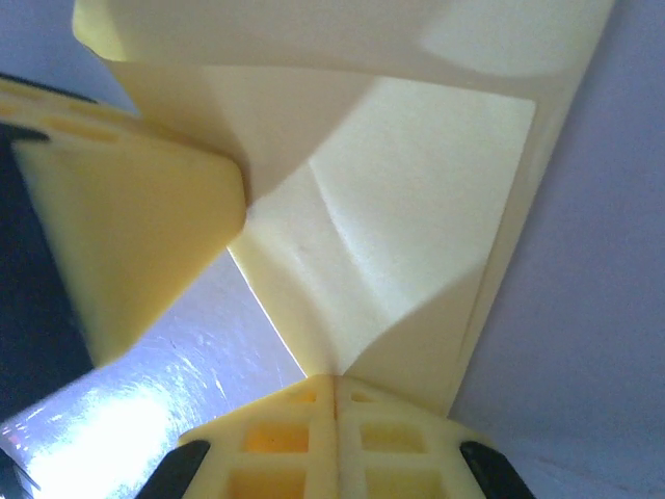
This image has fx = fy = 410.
In the depth comparison of the point at 35,476 and the point at 591,299, the closer one is the point at 591,299.
The range from the camera to the point at 180,105 is 9 centimetres.
Seen from the camera, the point at 616,455 lies at a depth of 7 centimetres.
The camera depth at the point at 339,270 is 8 centimetres.
